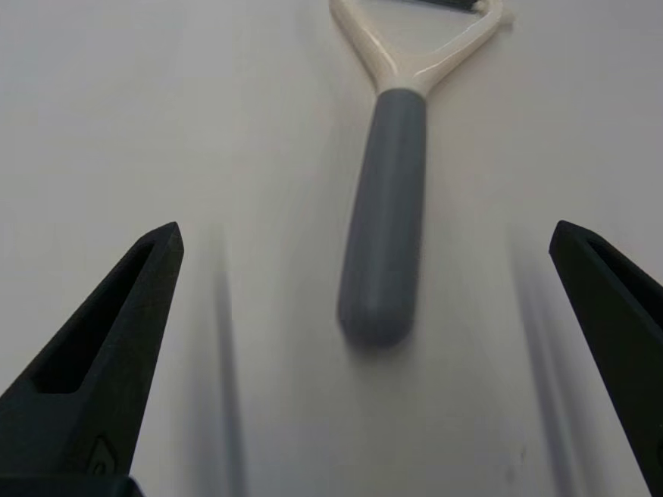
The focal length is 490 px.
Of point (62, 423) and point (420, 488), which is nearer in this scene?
point (62, 423)

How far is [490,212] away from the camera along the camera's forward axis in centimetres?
17.1

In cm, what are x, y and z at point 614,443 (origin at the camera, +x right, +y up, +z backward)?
(9.2, -6.4, -15.5)

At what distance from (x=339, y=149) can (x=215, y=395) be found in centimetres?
9.4

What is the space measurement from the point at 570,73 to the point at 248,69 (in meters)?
0.122

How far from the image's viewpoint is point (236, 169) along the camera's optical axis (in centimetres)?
17.5

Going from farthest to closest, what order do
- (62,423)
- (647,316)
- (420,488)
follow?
1. (420,488)
2. (647,316)
3. (62,423)

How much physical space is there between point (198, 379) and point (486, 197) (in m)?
0.116

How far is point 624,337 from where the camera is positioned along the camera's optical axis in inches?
3.59

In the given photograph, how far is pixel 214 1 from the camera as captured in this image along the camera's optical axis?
0.625 feet

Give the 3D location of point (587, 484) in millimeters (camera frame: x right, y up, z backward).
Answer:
(82, -75, -152)

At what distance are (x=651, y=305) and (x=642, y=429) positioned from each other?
0.023 m

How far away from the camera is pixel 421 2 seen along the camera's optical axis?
0.626ft

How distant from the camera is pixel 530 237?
170mm

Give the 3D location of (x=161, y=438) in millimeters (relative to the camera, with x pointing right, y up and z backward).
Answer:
(-54, -60, -154)

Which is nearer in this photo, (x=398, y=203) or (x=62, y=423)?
(x=62, y=423)

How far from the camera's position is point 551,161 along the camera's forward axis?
176 millimetres

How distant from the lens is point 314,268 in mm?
167

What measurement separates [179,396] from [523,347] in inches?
4.49

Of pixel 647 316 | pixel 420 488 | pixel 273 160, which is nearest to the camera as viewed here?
pixel 647 316

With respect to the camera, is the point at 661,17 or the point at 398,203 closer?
the point at 398,203

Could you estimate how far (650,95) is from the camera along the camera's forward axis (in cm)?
18.4

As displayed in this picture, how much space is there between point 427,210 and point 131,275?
0.342ft
